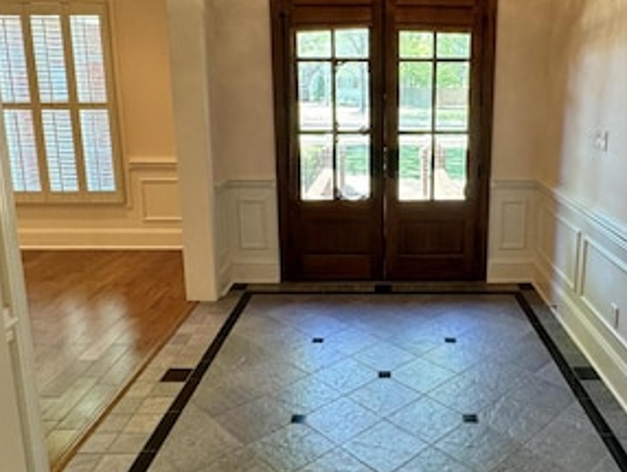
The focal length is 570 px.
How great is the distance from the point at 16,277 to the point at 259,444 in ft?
4.30

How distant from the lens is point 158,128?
582 cm

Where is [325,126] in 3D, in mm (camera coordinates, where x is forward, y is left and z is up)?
(4507, -134, 889)

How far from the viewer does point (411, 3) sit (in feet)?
13.6

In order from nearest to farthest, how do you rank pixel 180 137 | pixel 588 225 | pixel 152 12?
pixel 588 225
pixel 180 137
pixel 152 12

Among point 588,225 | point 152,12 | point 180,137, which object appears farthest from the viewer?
point 152,12

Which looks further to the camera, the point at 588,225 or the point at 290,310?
the point at 290,310

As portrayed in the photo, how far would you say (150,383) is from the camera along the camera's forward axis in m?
3.37

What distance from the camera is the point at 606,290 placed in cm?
308

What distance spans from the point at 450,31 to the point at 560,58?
856 millimetres

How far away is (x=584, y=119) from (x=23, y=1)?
5161mm

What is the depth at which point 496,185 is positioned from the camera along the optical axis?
4.43m

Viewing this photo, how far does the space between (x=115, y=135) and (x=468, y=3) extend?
365 cm

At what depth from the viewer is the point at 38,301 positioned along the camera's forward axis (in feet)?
15.6

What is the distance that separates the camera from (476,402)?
293cm

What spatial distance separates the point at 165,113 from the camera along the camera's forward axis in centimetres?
576

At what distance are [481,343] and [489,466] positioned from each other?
1204 mm

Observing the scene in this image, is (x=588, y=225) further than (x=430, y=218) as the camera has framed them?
No

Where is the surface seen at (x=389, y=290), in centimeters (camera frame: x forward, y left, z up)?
(456, -65, -43)

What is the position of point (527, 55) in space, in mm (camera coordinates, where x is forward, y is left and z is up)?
(4141, -1690, 1409)

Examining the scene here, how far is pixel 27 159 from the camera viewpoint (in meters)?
6.02

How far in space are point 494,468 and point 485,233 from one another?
2.43 metres

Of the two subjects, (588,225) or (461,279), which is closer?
(588,225)
